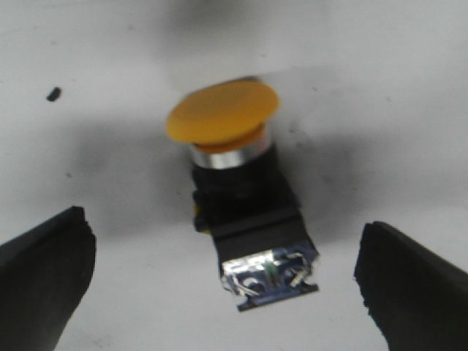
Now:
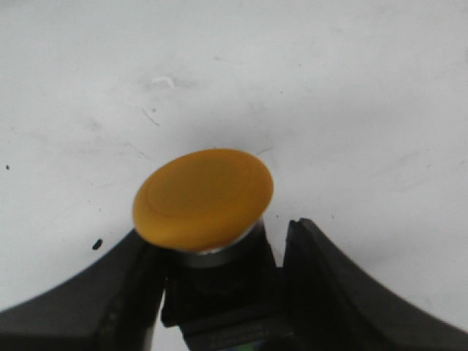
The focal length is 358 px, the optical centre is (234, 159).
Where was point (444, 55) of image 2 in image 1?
out of view
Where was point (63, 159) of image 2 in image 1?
out of view
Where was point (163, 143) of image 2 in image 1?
out of view
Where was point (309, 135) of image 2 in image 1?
out of view
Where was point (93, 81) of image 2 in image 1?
out of view
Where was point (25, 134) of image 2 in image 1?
out of view
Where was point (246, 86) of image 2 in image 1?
out of view
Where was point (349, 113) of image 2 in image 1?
out of view
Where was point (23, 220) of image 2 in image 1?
out of view
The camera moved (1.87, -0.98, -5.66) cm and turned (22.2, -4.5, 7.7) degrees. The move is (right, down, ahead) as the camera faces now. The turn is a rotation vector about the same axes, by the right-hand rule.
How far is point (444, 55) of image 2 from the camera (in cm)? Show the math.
In image 1: out of view, so can't triangulate
Estimated depth ≈ 19.1 cm
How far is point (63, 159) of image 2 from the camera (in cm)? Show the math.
In image 1: out of view, so can't triangulate
Estimated depth ≈ 18.1 cm
